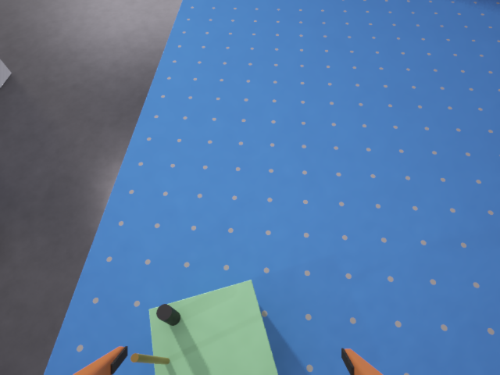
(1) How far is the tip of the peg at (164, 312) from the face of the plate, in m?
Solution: About 0.03 m
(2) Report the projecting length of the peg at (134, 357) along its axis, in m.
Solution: About 0.07 m
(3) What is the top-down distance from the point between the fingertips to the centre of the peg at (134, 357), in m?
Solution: About 0.05 m
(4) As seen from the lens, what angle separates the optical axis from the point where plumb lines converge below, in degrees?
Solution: About 32°
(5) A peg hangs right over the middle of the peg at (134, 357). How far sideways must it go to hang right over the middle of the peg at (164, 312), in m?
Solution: About 0.03 m
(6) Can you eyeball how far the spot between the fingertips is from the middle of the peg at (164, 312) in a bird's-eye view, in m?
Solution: About 0.06 m
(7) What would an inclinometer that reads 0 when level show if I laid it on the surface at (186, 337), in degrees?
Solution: About 0°
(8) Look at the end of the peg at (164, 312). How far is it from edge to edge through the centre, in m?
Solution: About 0.01 m
